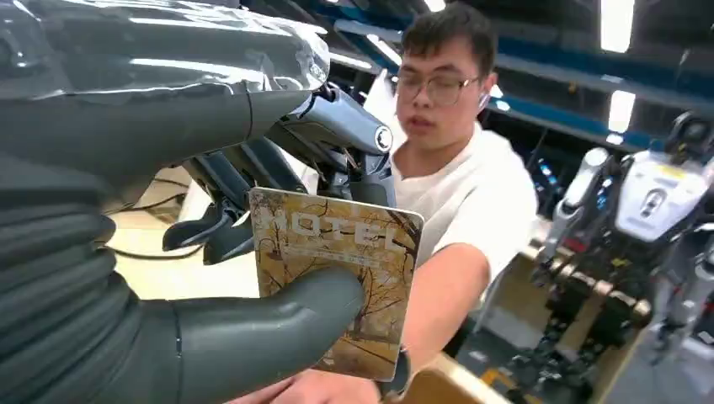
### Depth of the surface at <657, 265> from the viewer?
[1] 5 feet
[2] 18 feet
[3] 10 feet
[1] 5 feet

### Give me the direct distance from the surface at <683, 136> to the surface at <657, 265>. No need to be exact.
2 feet

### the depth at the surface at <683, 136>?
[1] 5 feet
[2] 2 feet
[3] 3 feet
[1] 5 feet

